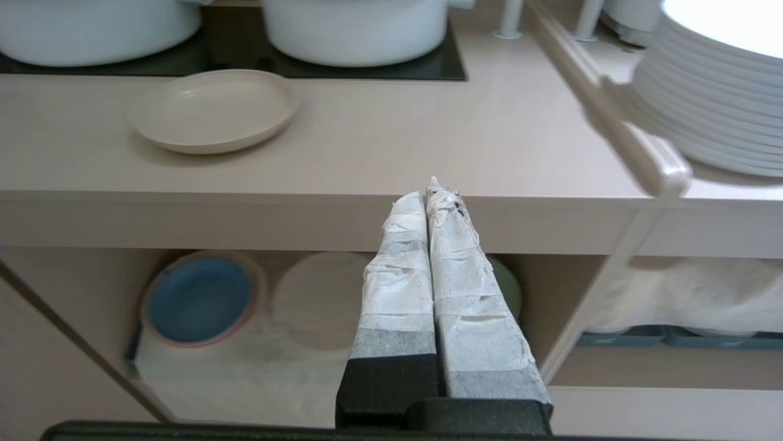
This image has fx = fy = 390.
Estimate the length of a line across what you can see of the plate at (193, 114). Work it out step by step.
Actual size ≈ 20.1 cm
Opposite edges: (130, 123), (300, 101)
Size in pixels = √((300 - 130)² + (123 - 101)²) = 171 px
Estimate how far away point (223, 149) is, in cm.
43.9
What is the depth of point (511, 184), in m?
0.422
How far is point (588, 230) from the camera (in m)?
0.444
